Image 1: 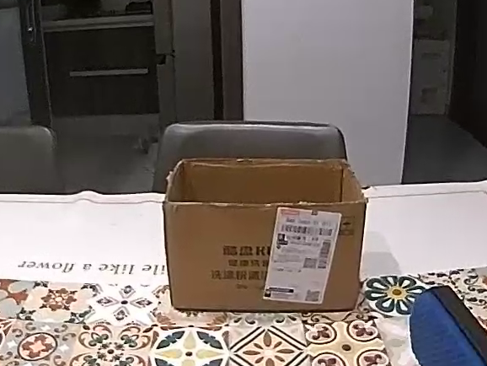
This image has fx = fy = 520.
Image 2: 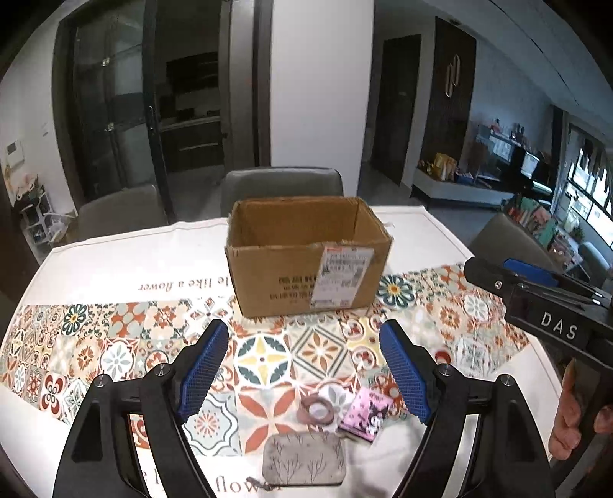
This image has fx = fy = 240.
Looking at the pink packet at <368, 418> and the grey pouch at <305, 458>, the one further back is the pink packet.
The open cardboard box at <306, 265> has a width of 0.227m.
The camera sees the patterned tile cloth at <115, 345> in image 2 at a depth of 0.309m.
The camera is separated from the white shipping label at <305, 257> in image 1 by 0.578m.
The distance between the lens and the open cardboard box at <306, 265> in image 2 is 0.320m.
